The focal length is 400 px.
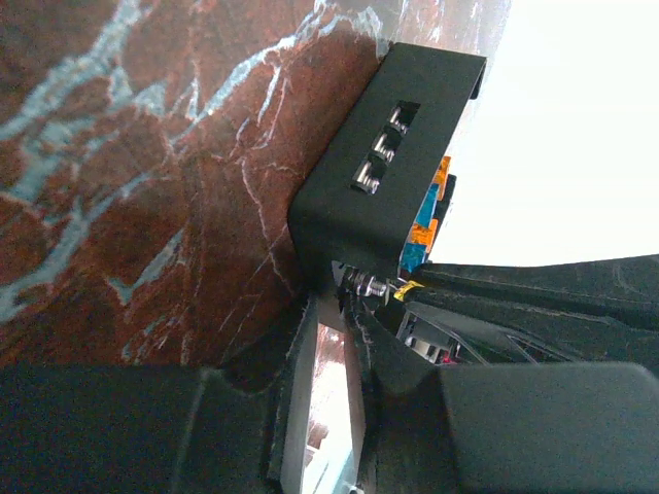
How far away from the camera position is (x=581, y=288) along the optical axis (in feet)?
0.398

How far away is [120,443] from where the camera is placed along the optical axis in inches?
1.20

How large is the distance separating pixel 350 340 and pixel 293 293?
0.038 metres

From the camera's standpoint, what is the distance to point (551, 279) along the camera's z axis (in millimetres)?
127

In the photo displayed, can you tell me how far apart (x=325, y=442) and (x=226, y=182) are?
27.6 cm

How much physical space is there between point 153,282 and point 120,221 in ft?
0.047

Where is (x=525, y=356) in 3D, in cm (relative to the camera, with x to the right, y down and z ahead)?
(6.7, 3.7, 13.8)

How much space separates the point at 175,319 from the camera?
7.8 centimetres

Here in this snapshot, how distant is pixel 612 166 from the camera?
63.3 cm

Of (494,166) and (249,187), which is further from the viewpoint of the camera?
(494,166)

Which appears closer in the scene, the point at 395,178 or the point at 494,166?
the point at 395,178

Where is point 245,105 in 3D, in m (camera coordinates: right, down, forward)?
(-0.016, -0.027, 0.076)

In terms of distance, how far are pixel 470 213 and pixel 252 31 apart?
745mm

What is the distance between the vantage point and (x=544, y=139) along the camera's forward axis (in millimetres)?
653

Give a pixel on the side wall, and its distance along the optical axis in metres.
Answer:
[350, 206], 0.103 metres

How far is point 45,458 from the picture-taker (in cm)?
3.0

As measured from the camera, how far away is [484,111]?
0.662m
